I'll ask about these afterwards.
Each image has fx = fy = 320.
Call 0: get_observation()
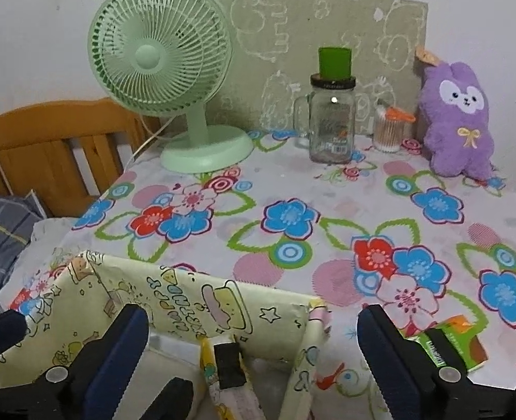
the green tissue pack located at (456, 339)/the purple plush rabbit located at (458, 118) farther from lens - The purple plush rabbit
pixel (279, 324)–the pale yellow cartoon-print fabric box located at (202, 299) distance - 55 millimetres
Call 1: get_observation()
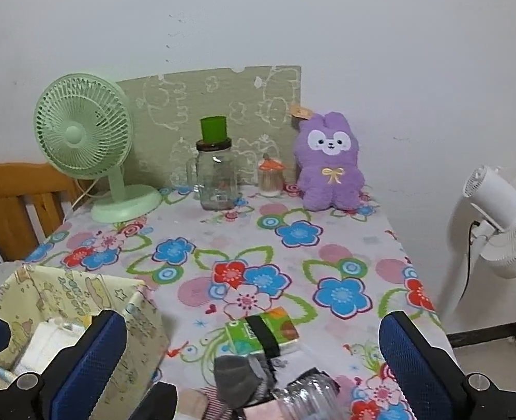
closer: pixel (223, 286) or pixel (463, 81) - Pixel (223, 286)
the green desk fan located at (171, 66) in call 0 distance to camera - 383 millimetres
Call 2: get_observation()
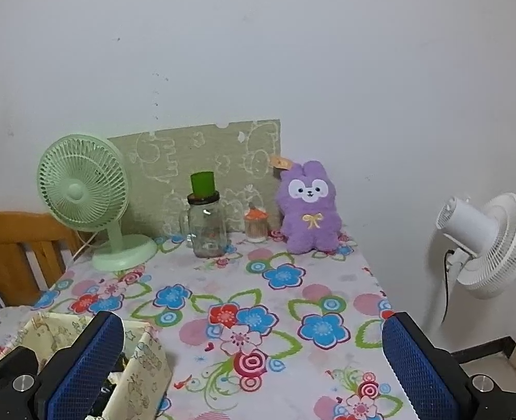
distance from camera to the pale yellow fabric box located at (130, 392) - 265 millimetres
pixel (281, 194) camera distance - 741 millimetres
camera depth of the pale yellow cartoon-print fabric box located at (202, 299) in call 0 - 209 millimetres
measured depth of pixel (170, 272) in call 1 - 473 millimetres
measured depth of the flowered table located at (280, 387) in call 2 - 357 millimetres
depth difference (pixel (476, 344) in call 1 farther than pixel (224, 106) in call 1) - 334 millimetres
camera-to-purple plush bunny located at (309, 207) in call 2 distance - 695 millimetres
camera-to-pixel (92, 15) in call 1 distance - 599 millimetres
